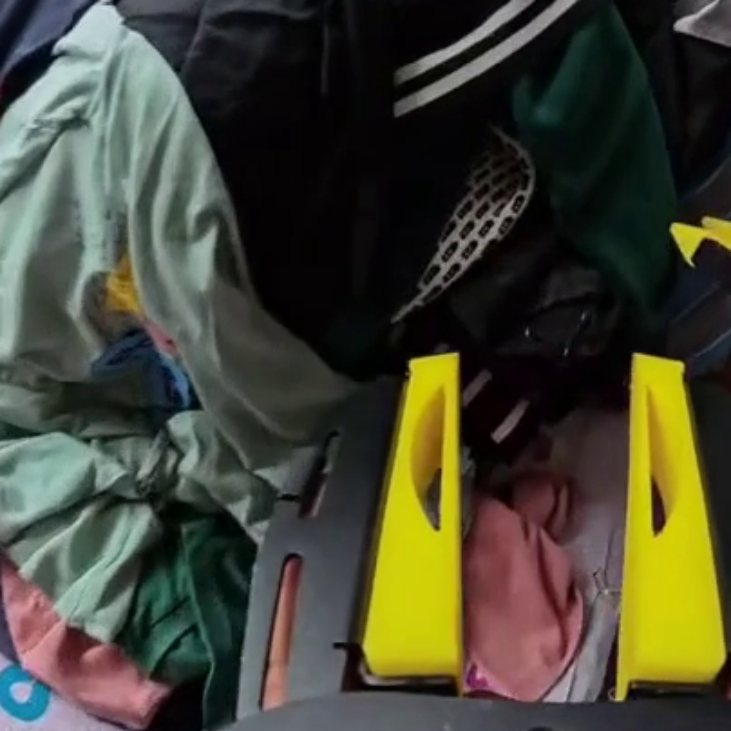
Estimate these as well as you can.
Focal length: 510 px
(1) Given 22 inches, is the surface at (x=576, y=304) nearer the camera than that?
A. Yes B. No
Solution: A
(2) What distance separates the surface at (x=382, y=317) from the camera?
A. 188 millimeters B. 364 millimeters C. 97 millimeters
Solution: B
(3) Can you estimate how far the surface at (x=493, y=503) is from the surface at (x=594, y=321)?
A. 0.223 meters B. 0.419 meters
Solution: A
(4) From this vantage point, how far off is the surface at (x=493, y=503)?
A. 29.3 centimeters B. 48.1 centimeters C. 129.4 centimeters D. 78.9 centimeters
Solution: B
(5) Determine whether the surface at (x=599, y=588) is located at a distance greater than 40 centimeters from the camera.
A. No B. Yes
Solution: B
